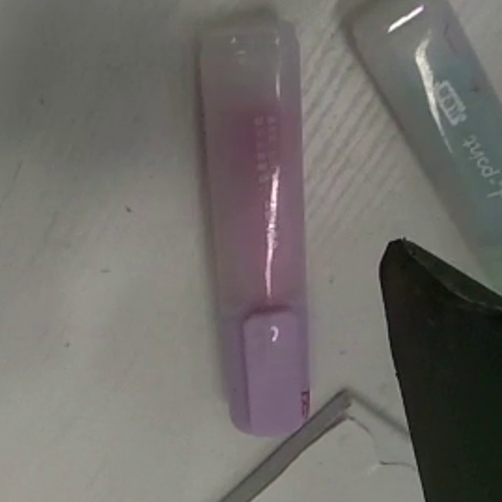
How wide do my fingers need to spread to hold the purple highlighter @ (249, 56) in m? 0.023 metres
